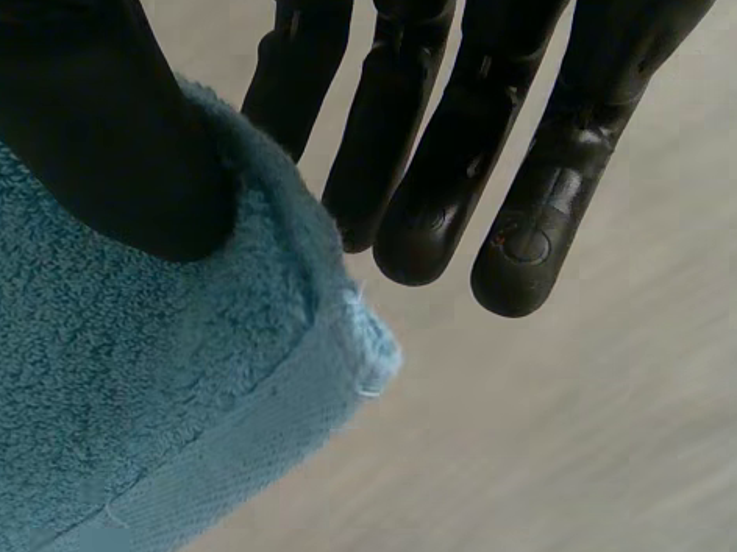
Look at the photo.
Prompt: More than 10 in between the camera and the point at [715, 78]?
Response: yes

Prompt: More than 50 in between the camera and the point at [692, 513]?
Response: no

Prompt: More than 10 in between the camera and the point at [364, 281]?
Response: yes

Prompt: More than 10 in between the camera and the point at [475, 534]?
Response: yes

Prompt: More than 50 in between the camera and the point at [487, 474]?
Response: no

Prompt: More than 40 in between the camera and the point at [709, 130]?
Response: no

